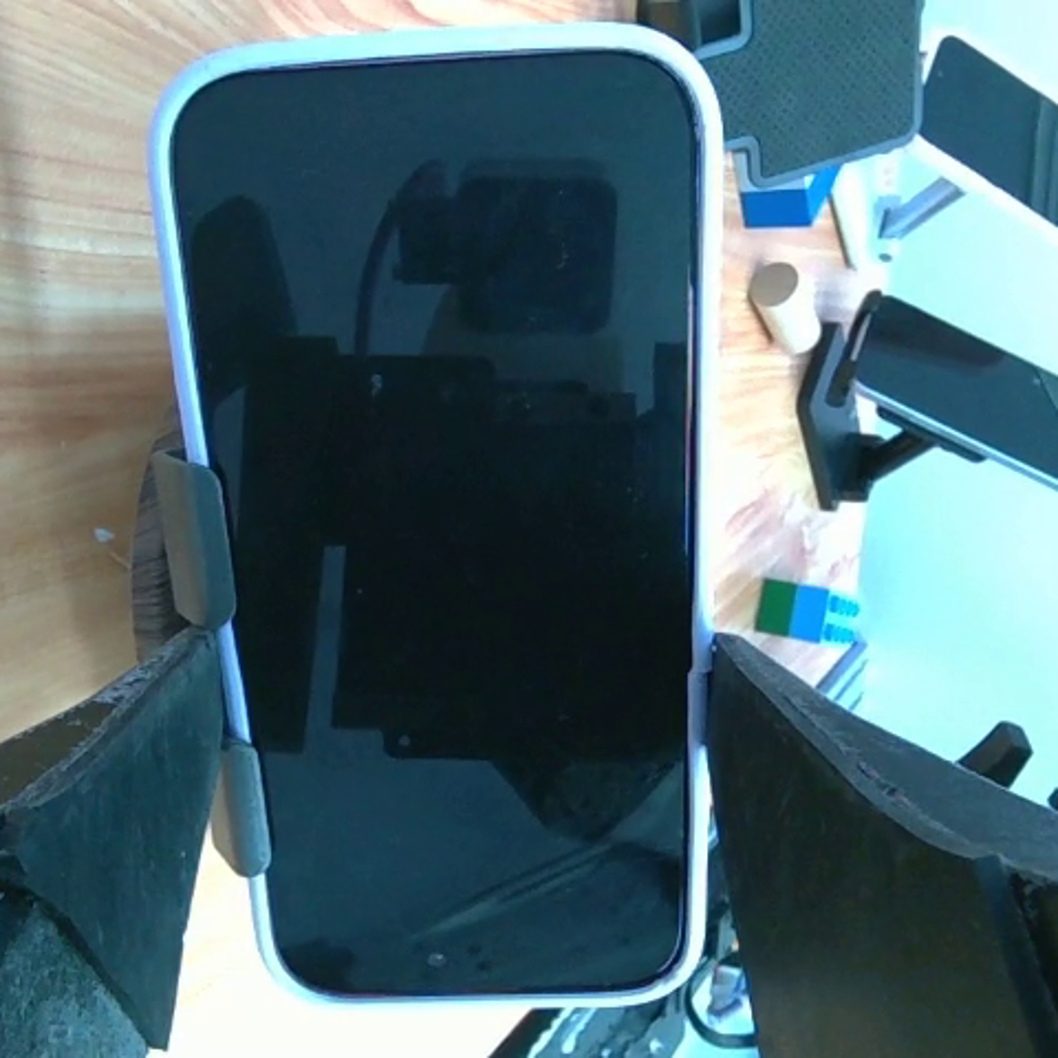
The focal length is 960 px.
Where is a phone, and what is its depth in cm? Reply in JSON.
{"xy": [437, 192], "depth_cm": 12.4}
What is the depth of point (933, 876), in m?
0.076
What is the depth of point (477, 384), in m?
0.131
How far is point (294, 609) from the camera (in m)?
0.140
